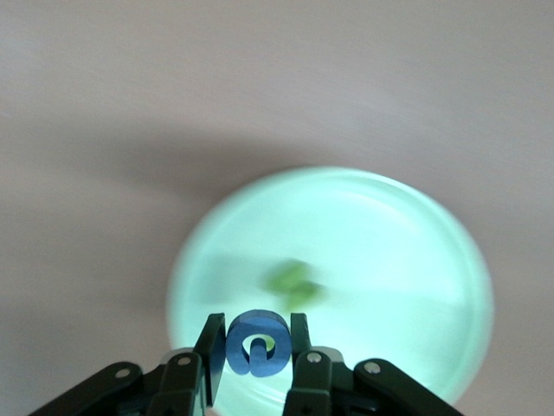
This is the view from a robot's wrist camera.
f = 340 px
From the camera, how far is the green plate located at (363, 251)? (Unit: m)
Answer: Close to 0.22 meters.
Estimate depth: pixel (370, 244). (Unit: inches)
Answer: 9 inches.
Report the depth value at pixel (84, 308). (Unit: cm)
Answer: Close to 24 centimeters.
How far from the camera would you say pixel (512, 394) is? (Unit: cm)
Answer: Somewhere near 25 centimeters.
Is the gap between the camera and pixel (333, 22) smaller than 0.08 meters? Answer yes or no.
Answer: No
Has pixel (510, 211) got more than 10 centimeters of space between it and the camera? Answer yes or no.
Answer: Yes
